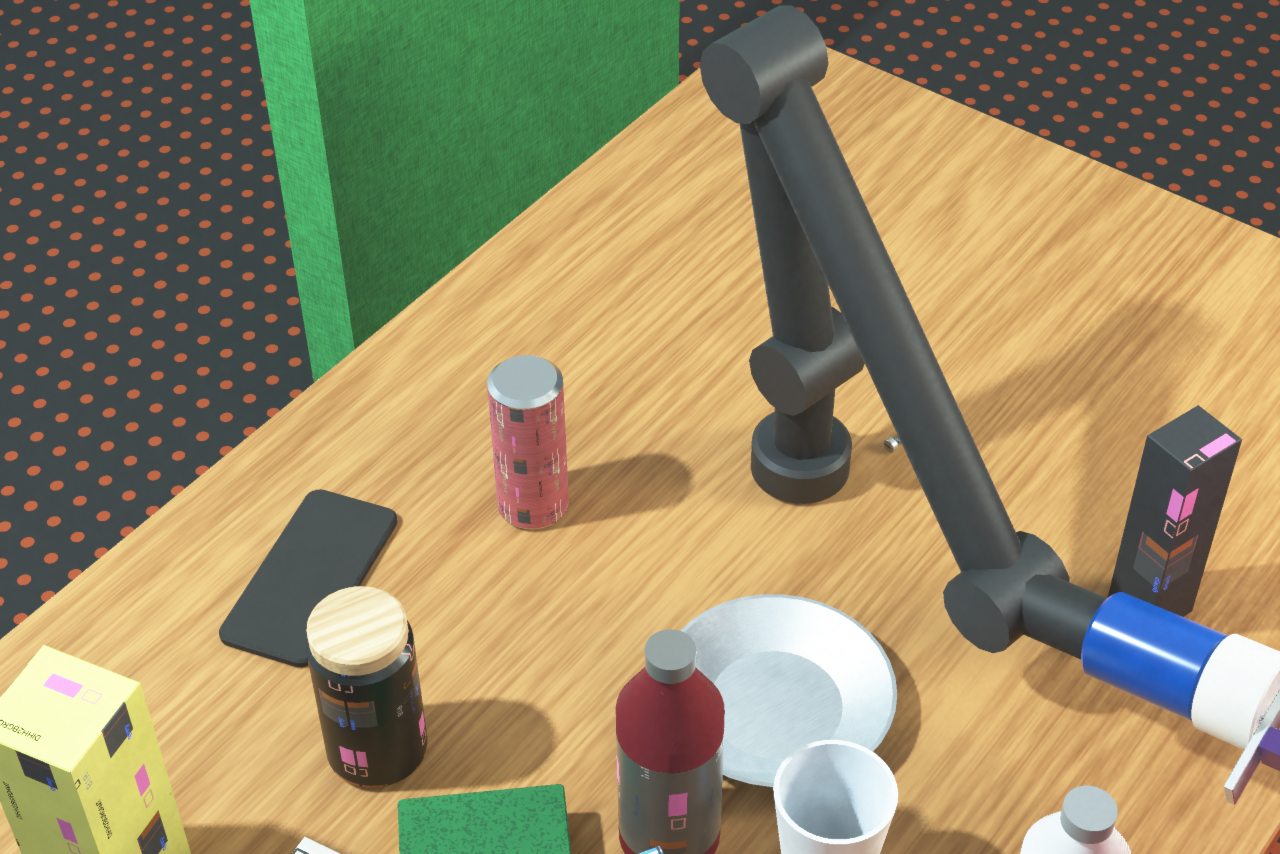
Calculate the distance from the phone at column 306, row 573 to the box at column 1175, row 511.
60 centimetres
From where the camera is, is the phone at column 306, row 573 the more distant one compared to the jar at column 366, row 686? Yes or no?
yes
Depth-wise, which is further back, the box at column 1175, row 511 or the spot at column 230, row 396?
the spot at column 230, row 396
Give me the depth of the plate at column 791, row 679.
142 centimetres
I'd like to know which is nearer the camera: the spot at column 813, row 482 or the spot at column 114, row 37.
the spot at column 813, row 482
